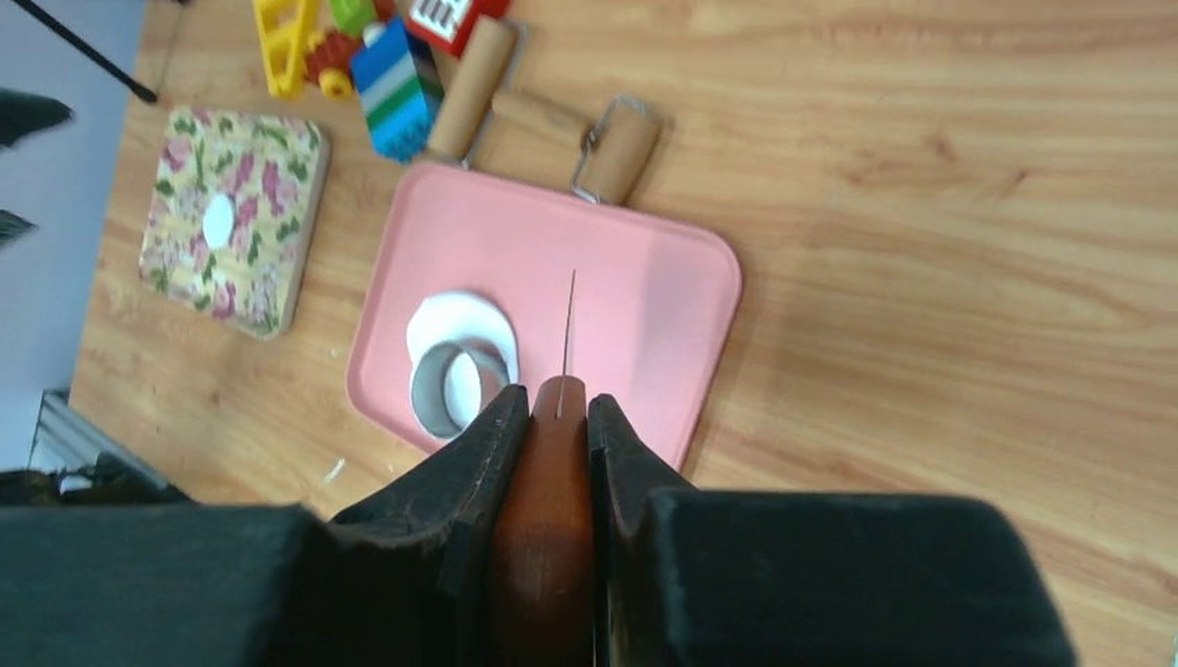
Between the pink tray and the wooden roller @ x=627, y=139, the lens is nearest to the wooden roller.
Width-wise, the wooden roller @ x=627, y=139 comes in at 3 cm.
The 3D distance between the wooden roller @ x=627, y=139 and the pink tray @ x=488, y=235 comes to 14 cm.
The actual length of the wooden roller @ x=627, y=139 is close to 6 cm.
